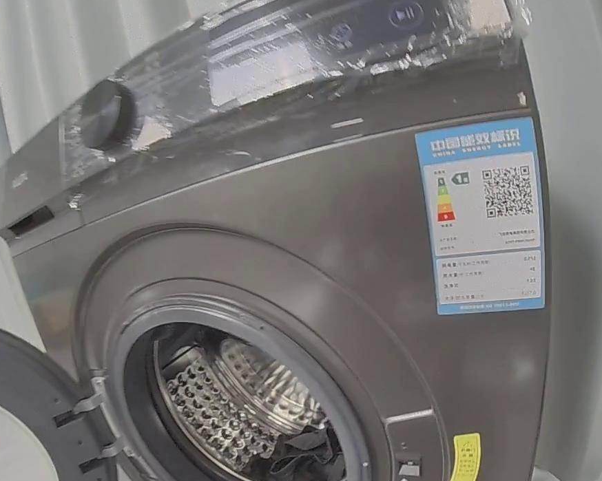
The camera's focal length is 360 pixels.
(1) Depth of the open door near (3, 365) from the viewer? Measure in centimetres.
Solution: 32.1 centimeters.
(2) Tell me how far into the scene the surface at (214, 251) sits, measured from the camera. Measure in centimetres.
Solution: 28.4 centimeters.
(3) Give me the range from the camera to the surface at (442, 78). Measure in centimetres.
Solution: 19.4 centimeters.
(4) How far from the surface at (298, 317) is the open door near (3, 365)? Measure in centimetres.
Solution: 36.5 centimeters.
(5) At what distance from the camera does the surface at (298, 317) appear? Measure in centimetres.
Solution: 27.1 centimeters.
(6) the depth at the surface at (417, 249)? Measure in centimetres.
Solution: 22.0 centimeters.
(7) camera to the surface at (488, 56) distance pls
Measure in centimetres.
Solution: 18.0 centimeters.
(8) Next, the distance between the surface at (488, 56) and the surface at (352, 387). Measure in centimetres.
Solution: 24.1 centimeters.
